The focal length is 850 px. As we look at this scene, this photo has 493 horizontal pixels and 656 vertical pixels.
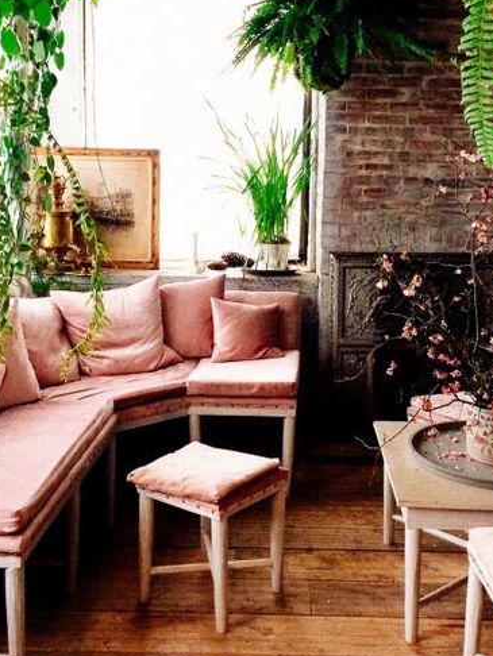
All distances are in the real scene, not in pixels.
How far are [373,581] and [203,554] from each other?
0.68 meters

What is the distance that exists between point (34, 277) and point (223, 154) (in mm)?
1333

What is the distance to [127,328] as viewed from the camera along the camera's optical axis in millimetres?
4338

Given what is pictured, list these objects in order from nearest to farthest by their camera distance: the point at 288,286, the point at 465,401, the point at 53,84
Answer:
1. the point at 465,401
2. the point at 53,84
3. the point at 288,286

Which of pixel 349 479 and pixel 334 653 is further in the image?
pixel 349 479

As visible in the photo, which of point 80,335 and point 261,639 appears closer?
point 261,639

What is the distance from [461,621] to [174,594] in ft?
3.36

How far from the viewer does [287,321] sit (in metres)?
4.57

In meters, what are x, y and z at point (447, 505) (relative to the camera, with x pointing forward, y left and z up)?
(2.57, -0.61, -0.53)

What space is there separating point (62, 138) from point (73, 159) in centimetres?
19

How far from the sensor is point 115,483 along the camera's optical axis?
4033 mm

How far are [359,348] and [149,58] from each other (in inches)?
85.3

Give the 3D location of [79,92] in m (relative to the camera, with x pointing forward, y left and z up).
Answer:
(4.99, 1.00, 1.40)

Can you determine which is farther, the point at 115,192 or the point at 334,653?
the point at 115,192

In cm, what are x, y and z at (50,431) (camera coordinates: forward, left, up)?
(334, 76, -40)

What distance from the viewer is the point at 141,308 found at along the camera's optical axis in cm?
438

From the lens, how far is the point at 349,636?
9.54 feet

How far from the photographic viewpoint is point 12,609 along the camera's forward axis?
2557mm

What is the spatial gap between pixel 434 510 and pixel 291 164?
274 centimetres

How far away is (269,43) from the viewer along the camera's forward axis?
161 inches

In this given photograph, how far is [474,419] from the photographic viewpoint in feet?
9.39

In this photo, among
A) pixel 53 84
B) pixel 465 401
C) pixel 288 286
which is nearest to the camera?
pixel 465 401

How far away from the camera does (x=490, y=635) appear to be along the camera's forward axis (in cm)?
292
